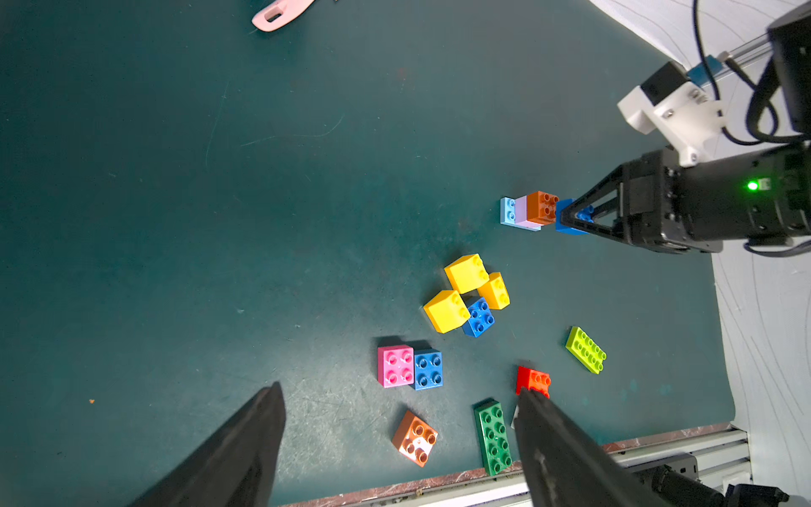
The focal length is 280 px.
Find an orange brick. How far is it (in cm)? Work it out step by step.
Position in the image: (415, 437)
Opposite edges: (399, 427), (431, 449)
Apparent size = √((431 − 399)² + (449 − 427)²) = 39 px
True size ≈ 3.8 cm
Depth = focal length × true size ÷ apparent size = 280 × 3.8 ÷ 39 = 27.3 cm
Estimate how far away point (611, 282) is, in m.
0.438
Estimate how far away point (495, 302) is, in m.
0.317
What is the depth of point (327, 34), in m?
0.300
